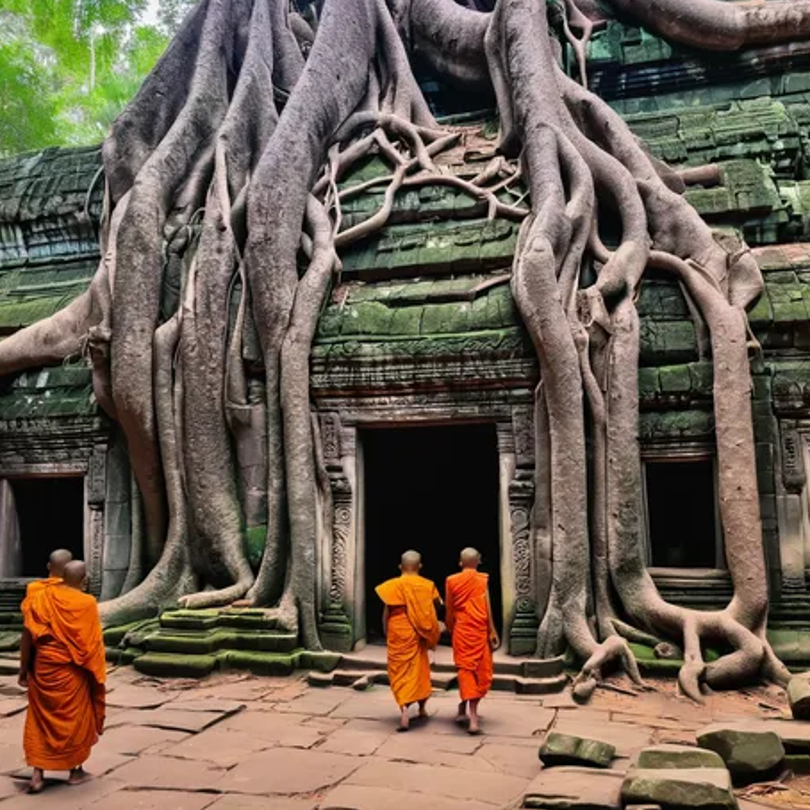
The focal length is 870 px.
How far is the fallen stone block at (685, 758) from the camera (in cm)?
352.0
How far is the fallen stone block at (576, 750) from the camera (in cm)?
387.7
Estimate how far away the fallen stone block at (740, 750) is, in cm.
377.0
